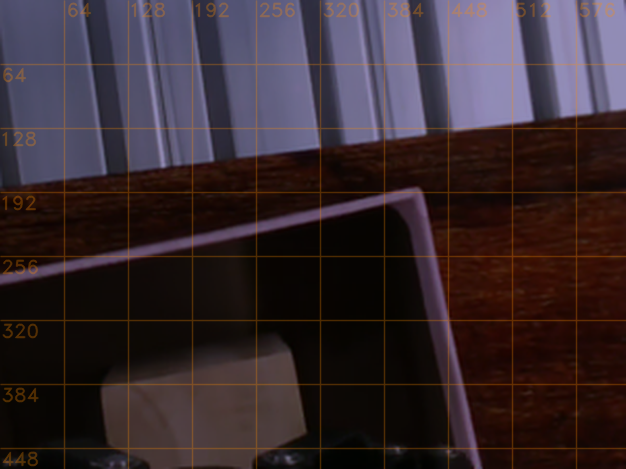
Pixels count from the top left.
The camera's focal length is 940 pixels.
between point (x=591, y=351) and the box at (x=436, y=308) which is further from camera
point (x=591, y=351)
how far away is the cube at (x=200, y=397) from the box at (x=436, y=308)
7.5 cm
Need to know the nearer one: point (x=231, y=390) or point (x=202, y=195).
point (x=231, y=390)
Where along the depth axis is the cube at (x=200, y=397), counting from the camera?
28.2 cm
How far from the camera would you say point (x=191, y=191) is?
34.4 cm
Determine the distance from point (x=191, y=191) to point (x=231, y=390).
9.0 cm
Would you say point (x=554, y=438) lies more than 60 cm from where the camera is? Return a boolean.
false
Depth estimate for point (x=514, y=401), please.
36.0 cm
